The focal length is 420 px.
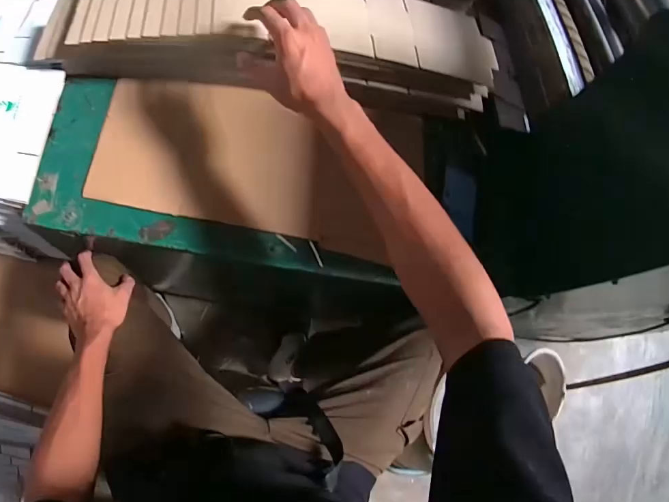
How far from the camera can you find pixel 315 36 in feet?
1.325

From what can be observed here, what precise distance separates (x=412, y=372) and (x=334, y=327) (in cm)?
52.6

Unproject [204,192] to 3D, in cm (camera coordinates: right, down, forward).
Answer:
(-17.9, -8.1, 55.6)

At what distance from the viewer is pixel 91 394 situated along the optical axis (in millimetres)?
419

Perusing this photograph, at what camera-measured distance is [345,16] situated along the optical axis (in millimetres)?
535

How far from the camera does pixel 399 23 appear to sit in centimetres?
56.5

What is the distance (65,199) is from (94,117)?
14.3 cm

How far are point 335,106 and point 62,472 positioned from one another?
0.457 metres

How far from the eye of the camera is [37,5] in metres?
0.562

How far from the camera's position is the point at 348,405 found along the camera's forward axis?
0.651 m

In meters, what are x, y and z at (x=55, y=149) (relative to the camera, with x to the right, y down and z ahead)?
(-0.402, -0.153, 0.503)

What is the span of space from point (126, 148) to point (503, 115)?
0.640m

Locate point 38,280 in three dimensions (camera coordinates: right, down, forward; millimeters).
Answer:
(-773, 89, 905)

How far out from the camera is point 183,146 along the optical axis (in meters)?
0.560

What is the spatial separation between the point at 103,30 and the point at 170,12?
96 millimetres

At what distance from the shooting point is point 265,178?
582mm

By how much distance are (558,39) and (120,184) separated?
0.779 m

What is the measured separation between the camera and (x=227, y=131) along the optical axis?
22.88 inches
